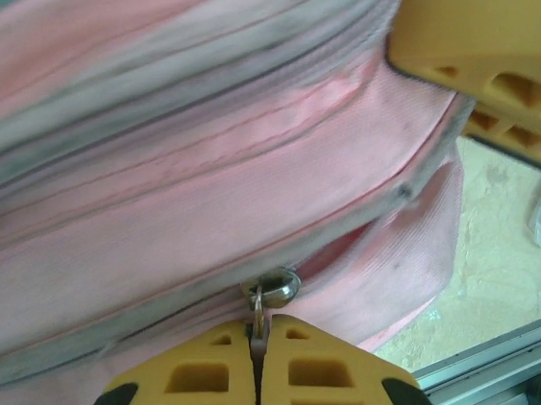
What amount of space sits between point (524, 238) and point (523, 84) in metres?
0.299

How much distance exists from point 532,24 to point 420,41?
0.018 metres

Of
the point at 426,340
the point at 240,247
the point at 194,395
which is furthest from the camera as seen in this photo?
the point at 426,340

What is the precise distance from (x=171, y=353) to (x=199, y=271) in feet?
0.058

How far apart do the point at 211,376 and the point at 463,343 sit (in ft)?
0.912

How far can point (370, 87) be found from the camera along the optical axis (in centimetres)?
8.3

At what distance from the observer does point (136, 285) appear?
0.081 meters

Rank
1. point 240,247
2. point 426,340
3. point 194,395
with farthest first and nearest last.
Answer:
point 426,340, point 240,247, point 194,395

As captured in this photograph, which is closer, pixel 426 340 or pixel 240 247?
pixel 240 247

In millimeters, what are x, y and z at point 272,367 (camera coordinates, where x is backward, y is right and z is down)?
(-67, 0, 30)

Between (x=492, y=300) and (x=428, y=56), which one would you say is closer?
(x=428, y=56)

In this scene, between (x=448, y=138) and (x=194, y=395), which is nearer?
(x=194, y=395)

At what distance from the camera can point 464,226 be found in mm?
300

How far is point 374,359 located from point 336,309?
0.112 ft

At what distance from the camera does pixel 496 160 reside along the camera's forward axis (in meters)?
0.317

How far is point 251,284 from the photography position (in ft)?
0.290

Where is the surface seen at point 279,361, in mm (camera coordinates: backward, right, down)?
(-70, 2, 29)

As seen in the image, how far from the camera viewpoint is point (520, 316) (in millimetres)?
310

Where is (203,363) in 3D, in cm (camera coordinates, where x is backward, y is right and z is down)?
(-7.1, -1.3, 3.0)

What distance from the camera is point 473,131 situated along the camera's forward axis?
97 mm

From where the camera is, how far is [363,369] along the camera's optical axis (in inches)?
2.62

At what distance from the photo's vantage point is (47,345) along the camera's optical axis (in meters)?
0.080
